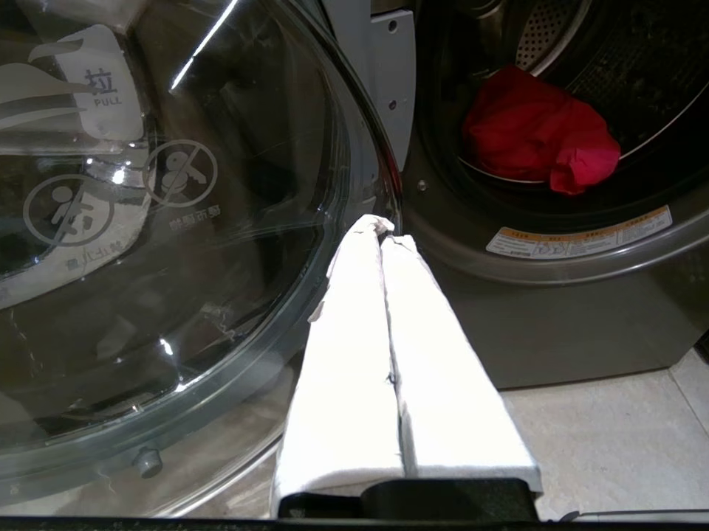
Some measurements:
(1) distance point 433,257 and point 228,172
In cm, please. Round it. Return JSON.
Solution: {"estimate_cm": 31}
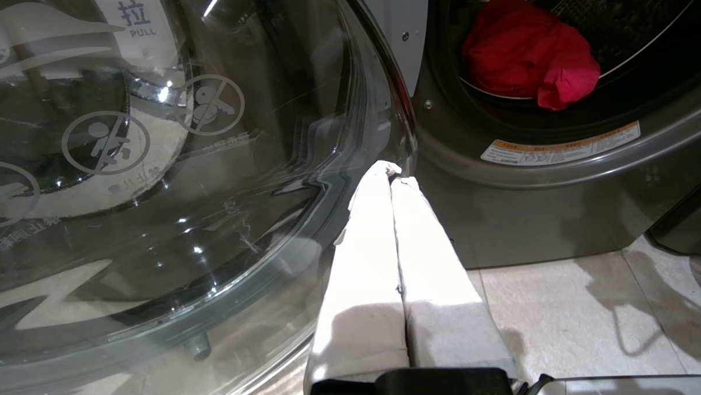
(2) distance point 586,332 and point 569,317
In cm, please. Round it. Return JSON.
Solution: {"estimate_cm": 4}
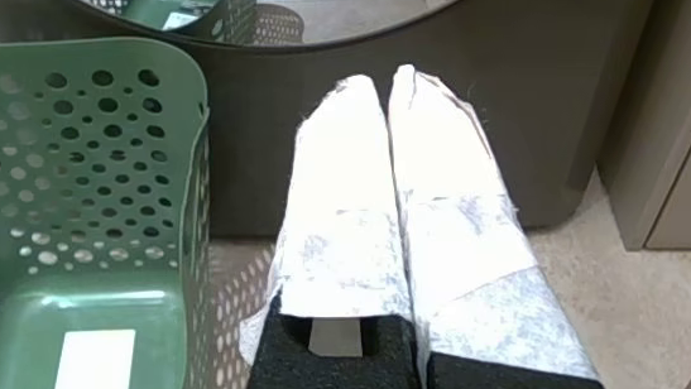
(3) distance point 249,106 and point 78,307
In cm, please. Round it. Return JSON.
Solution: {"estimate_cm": 28}
